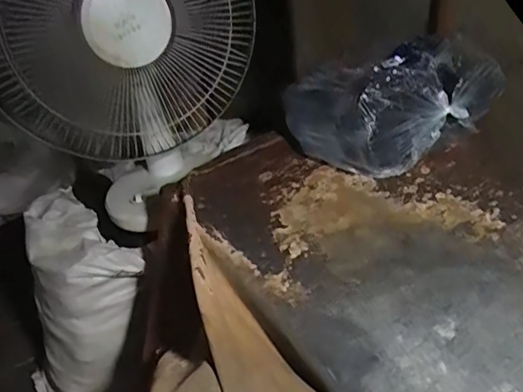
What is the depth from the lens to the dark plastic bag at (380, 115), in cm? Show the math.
Edge pixels: (298, 141), (504, 74)
Real span parallel to the image plane ≈ 32.4 cm
Span in pixels = √((504 − 298)² + (141 − 74)²) = 217 px
Focal length ≈ 490 px
Depth = focal length × real span / span in pixels = 490 × 32.4 / 217 = 73.2 cm
